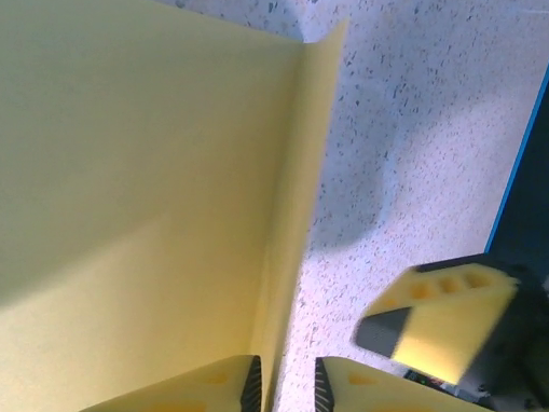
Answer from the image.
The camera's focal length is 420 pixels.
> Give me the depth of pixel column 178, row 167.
approx. 4.6 inches
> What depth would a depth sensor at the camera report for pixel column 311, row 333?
approx. 8.7 inches
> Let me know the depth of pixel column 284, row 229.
approx. 6.0 inches
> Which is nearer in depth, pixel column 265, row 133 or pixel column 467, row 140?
pixel column 265, row 133
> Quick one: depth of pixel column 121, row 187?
approx. 4.1 inches
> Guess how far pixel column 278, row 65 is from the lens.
approx. 5.3 inches
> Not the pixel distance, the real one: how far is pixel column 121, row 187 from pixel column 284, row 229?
approx. 2.5 inches
